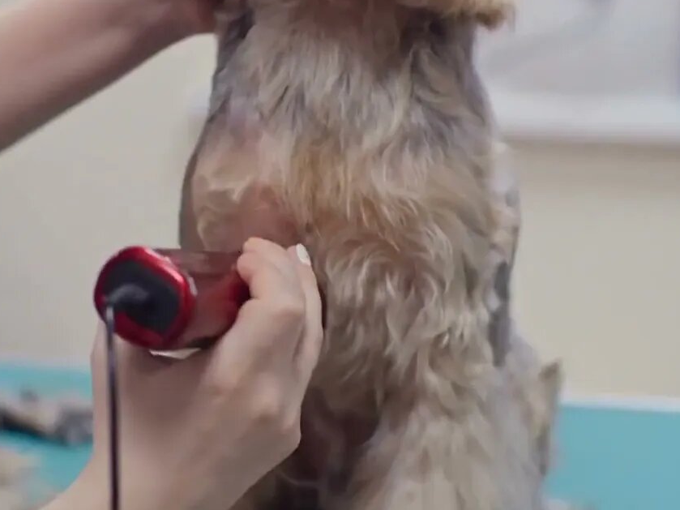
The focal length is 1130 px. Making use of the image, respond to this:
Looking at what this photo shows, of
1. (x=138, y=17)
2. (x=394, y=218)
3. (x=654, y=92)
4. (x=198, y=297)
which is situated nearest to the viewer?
(x=198, y=297)

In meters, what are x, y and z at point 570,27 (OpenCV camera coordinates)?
(0.35, -0.35, 1.76)

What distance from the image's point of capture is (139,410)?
0.60m

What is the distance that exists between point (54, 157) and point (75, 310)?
0.28 m

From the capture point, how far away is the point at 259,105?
685 mm

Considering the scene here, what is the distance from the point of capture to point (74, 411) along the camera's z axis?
3.82 feet

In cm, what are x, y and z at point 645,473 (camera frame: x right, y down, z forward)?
(29, 21, 109)

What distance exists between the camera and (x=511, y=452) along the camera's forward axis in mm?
743

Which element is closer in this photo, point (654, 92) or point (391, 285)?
point (391, 285)

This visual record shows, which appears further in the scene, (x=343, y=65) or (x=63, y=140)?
(x=63, y=140)

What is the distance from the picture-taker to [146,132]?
1.91 meters

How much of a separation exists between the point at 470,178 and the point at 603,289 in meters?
1.21

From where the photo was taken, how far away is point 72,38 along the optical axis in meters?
0.90

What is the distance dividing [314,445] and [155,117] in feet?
3.99

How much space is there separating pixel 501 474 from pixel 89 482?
27 cm

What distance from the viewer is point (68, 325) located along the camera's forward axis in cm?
201

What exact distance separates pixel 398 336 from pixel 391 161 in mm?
105

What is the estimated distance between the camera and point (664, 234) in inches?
71.3

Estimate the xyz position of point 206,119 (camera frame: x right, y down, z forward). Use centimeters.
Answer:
(-9, -9, 74)

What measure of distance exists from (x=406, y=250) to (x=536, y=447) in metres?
0.23

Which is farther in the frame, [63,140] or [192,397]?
[63,140]

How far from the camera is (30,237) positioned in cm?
200

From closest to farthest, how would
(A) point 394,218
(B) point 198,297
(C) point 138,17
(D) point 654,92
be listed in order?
(B) point 198,297 → (A) point 394,218 → (C) point 138,17 → (D) point 654,92
